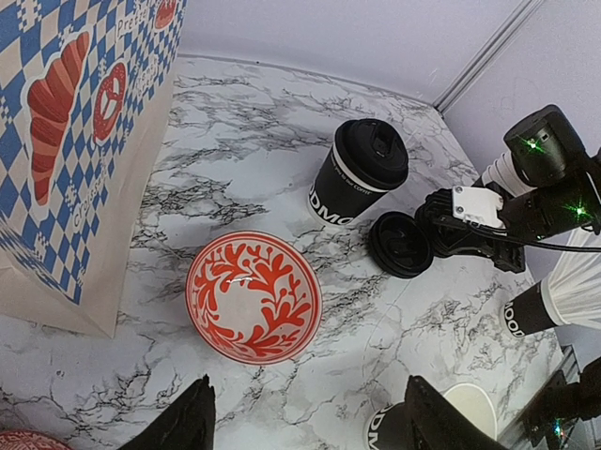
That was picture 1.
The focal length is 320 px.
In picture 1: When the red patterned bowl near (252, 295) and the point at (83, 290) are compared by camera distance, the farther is the red patterned bowl near (252, 295).
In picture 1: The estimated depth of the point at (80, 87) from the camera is 10.8 centimeters.
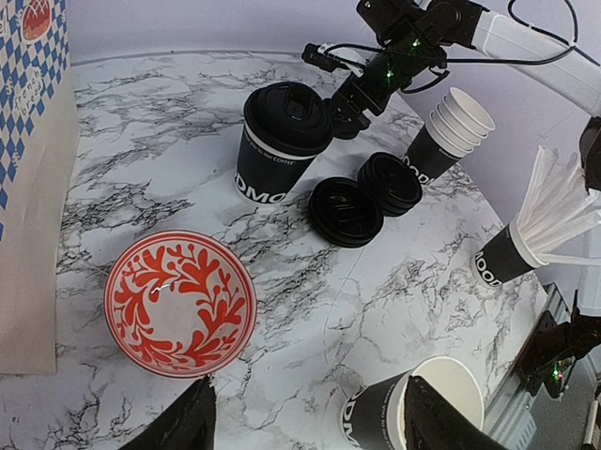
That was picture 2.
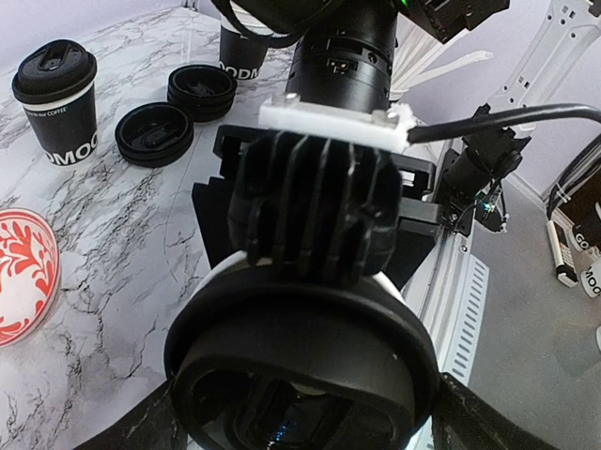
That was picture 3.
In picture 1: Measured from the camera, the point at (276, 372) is 27.7 centimeters away.
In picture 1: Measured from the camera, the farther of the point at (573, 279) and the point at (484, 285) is the point at (484, 285).
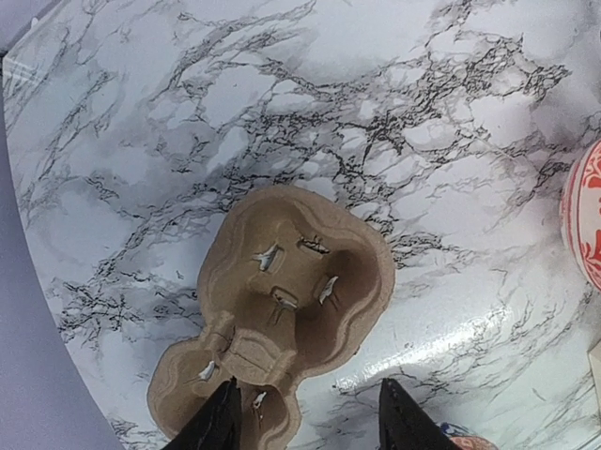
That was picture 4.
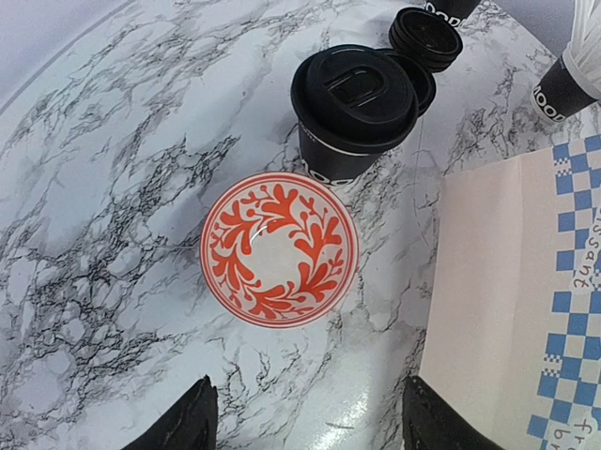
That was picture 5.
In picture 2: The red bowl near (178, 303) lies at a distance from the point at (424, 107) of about 71.6 centimeters.
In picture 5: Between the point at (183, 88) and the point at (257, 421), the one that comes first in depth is the point at (257, 421).
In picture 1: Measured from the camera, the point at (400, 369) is 32.9 centimeters away.
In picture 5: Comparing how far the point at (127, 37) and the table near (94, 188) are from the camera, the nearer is the table near (94, 188).
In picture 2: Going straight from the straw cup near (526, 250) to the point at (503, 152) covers 34.5 centimeters.
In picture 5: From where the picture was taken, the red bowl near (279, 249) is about 26.9 centimeters away.
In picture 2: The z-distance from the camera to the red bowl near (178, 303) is 25.2 centimeters.
